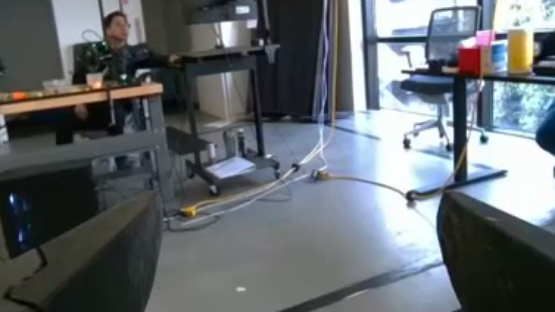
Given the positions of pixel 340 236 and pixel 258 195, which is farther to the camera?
pixel 258 195

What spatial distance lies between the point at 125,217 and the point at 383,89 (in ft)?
15.02

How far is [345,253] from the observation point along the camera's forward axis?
2209mm

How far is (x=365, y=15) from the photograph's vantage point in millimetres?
4457

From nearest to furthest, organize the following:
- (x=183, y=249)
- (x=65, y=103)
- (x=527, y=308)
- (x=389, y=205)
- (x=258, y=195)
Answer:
(x=527, y=308) < (x=65, y=103) < (x=183, y=249) < (x=389, y=205) < (x=258, y=195)

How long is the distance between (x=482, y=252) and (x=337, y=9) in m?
4.45

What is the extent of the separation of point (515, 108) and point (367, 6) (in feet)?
5.45

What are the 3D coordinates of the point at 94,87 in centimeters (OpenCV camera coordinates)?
(-84.7, -31.8, 216.4)

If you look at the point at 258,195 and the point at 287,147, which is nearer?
the point at 258,195

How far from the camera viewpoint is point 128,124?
267.3cm

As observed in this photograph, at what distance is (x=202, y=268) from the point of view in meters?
2.18

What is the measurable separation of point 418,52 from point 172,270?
9.482 feet

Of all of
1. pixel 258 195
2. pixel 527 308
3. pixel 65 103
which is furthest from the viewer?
pixel 258 195

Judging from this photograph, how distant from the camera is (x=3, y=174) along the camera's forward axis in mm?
2252

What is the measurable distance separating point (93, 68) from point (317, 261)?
1437 mm

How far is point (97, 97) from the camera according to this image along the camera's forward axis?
2061mm

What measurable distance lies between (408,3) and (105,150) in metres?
2.97

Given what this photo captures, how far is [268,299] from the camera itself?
191.2 centimetres

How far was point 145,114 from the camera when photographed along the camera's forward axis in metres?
2.51

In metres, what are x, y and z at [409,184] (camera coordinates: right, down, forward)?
(0.787, 0.168, 2.882)

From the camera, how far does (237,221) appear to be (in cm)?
263.5

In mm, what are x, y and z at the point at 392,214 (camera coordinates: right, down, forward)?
(601, 303, 2549)

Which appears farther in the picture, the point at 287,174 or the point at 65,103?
the point at 287,174
